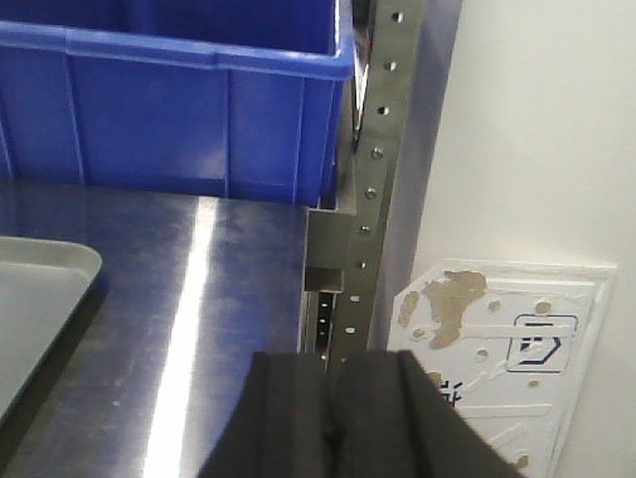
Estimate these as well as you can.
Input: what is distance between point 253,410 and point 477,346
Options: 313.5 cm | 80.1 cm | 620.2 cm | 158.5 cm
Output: 80.1 cm
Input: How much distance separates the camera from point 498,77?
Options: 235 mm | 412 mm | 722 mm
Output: 722 mm
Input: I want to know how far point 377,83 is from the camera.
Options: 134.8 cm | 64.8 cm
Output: 64.8 cm
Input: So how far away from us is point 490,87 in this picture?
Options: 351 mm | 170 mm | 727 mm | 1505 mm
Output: 727 mm
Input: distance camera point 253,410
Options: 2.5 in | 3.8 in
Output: 3.8 in
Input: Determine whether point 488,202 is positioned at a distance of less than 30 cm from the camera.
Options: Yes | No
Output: No
